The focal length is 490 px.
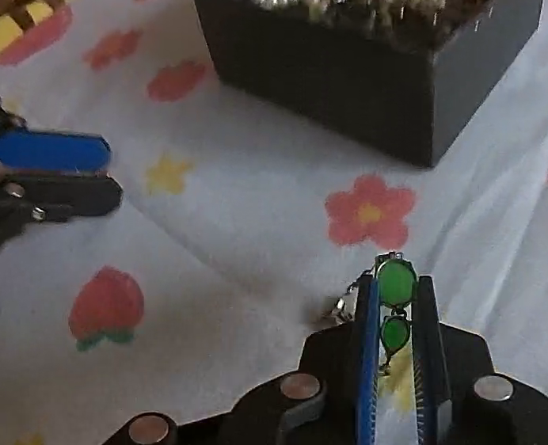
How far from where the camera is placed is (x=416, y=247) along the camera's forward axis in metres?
0.168

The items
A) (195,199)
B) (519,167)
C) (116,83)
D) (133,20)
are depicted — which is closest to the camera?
(519,167)

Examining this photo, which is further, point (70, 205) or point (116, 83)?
point (116, 83)

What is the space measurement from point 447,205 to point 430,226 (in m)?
0.012

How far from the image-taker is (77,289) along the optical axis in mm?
191

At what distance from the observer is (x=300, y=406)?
7.9cm

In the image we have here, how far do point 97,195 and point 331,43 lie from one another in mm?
114

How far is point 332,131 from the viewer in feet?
0.691

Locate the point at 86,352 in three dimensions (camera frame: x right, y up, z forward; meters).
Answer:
(-0.073, -0.050, 0.173)

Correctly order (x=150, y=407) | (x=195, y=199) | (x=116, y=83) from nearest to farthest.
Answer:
(x=150, y=407) < (x=195, y=199) < (x=116, y=83)

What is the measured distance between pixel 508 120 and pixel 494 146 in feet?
0.060

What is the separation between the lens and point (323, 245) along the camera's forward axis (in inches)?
6.99

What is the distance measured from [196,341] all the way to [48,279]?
8.0cm

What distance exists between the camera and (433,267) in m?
0.161

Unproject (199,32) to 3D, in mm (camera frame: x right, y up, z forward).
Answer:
(-50, 116, 288)

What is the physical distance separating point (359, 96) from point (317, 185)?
3.9 centimetres

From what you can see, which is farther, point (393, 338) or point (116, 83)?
point (116, 83)

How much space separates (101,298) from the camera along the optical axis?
0.186m

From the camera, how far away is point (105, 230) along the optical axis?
0.206 m

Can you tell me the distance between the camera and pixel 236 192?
202 millimetres

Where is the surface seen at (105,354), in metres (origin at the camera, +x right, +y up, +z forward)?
(-0.064, -0.049, 0.171)

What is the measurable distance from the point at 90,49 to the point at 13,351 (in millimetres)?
214

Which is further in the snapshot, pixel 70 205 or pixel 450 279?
pixel 70 205
